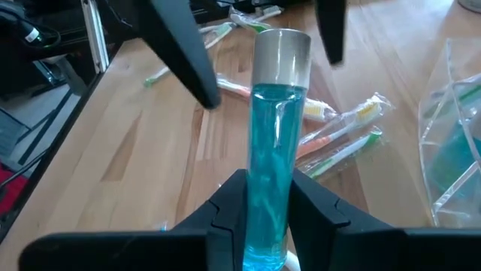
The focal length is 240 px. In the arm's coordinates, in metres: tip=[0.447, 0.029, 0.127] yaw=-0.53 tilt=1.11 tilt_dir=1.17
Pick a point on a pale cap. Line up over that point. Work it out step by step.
Pale cap: at (283, 46)
Spot straight below the gripper: (268, 176)
Error right in the image ≈ 0.015 m
Error up in the image ≈ 0.022 m
Image right, in the arm's axes = (cos(yaw), sin(yaw)) = (cos(-0.53), sin(-0.53)) = (0.863, -0.506)
Image up, in the arm's axes = (-sin(yaw), cos(yaw)) = (0.506, 0.863)
Move = error right · image right + error up · image up = 0.015 · (0.863, -0.506) + 0.022 · (0.506, 0.863) = (0.024, 0.011) m
New position = tip + move = (0.447, 0.029) + (0.024, 0.011) = (0.471, 0.040) m
Distance to move = √(0.024² + 0.011²) = 0.026 m
Lined up to begin with (within 0.02 m)? 0.026 ≥ 0.02, so no
